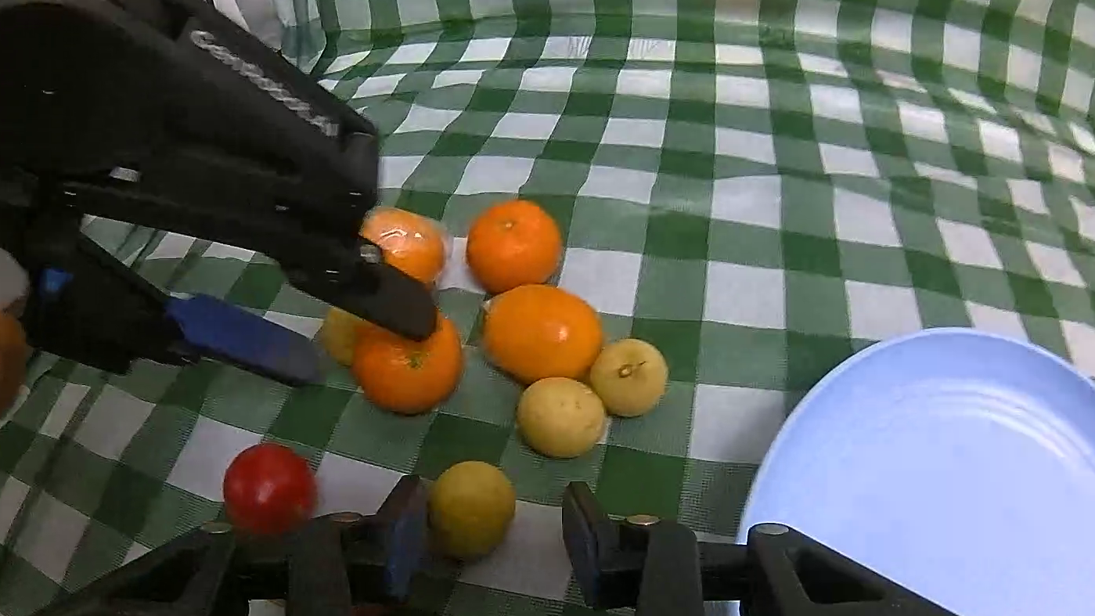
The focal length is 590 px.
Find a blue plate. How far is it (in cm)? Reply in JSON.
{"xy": [960, 461], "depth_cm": 15.4}
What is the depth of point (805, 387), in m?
0.19
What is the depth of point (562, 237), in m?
0.26
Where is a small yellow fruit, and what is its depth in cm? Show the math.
Location: (560, 416)
Edge pixels: (517, 409), (603, 426)
Span in pixels = sqrt((603 - 517)**2 + (426 - 409)**2) = 88 px
Physical span ~ 2.8 cm
Depth = focal length * physical span / span in pixels = 590 * 2.8 / 88 = 18.8 cm
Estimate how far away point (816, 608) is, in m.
0.06
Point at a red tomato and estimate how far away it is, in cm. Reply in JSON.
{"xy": [268, 482], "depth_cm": 17.2}
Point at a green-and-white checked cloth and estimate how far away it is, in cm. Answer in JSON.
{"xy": [808, 87], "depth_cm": 30.6}
